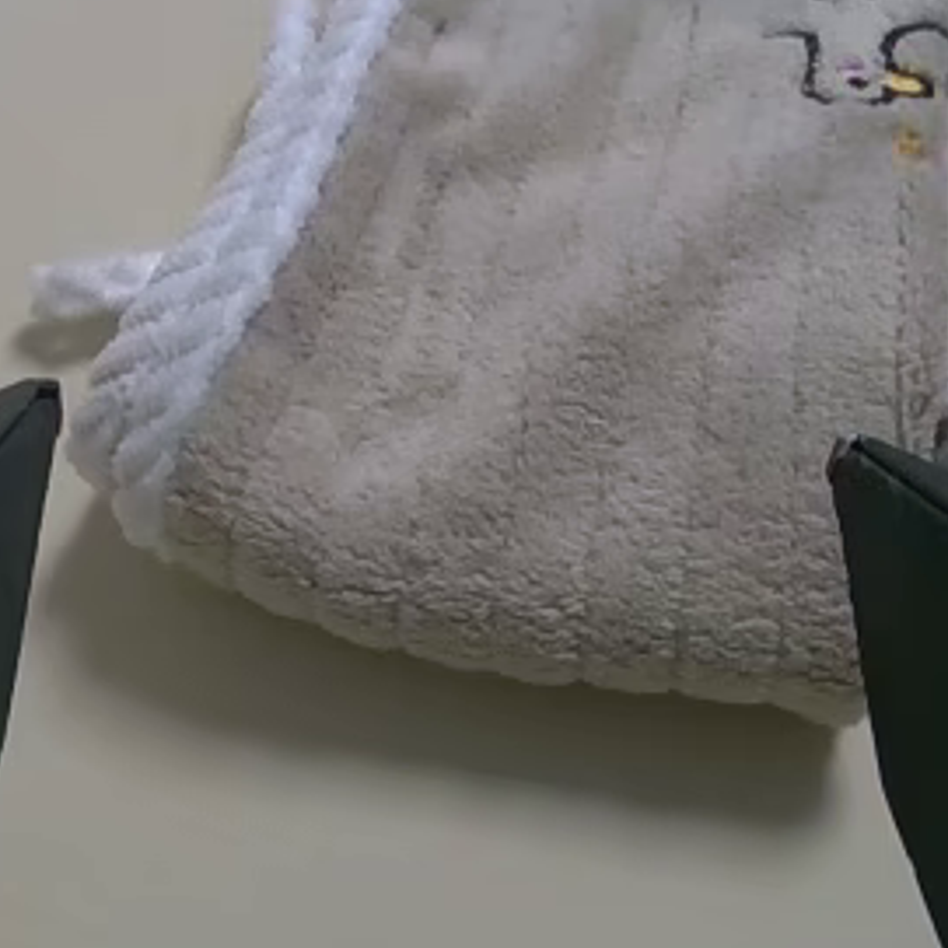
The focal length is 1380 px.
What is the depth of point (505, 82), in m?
0.266
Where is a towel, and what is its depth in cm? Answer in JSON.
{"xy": [508, 351], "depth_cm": 22.3}
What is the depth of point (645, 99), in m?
0.256
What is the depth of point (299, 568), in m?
0.208
